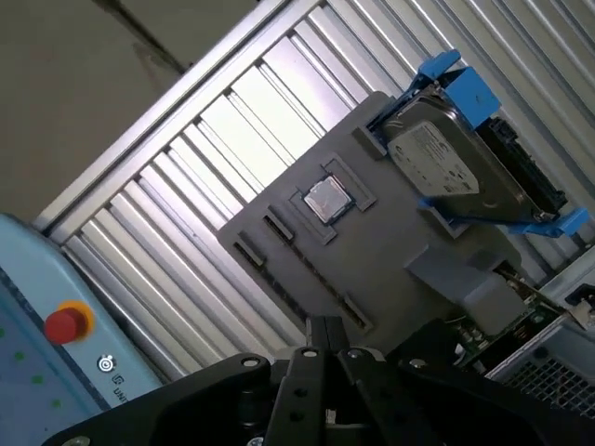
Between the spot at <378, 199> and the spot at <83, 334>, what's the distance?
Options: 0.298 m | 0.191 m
0.298 m
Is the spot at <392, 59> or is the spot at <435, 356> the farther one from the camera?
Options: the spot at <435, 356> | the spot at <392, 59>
the spot at <392, 59>
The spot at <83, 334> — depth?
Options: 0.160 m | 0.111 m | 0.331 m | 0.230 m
0.331 m
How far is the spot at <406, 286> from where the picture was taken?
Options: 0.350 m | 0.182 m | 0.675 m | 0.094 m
0.350 m
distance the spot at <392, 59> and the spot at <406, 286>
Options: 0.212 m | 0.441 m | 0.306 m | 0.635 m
0.212 m
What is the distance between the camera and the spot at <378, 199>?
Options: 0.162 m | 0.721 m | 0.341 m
0.341 m
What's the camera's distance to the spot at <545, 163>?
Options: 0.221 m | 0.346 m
0.346 m
